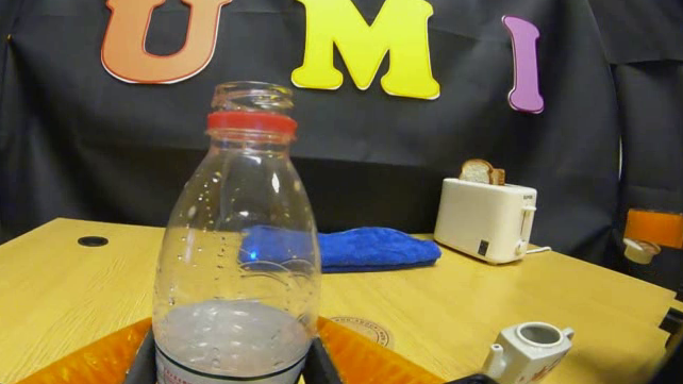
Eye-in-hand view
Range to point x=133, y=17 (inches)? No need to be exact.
21 in
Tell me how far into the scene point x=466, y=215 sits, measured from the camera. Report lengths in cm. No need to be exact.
63 cm
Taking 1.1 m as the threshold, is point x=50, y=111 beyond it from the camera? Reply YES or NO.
NO
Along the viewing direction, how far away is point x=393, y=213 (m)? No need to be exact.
0.72 m
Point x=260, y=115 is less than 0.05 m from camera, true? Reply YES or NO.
NO
